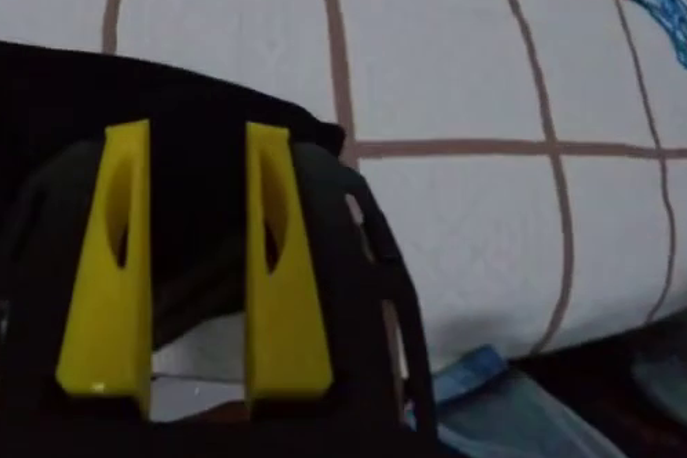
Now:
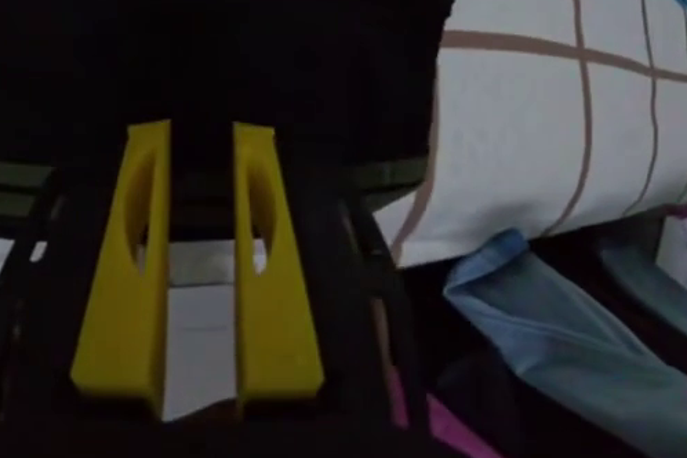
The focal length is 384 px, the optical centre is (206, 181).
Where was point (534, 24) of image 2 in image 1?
[482, 124]
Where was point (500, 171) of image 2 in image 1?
[446, 282]
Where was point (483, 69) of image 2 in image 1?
[415, 176]
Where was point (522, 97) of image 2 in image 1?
[468, 202]
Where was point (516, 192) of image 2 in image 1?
[473, 304]
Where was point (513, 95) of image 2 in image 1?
[457, 202]
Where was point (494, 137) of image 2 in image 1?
[434, 245]
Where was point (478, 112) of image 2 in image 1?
[410, 221]
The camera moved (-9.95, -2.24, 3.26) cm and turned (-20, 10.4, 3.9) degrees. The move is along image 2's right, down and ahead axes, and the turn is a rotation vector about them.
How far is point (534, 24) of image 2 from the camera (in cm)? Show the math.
In image 1: (482, 124)
Lens distortion: too large to triangulate
Estimated depth ≈ 23.0 cm
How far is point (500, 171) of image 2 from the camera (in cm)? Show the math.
In image 1: (446, 282)
Lens distortion: too large to triangulate
Estimated depth ≈ 25.0 cm
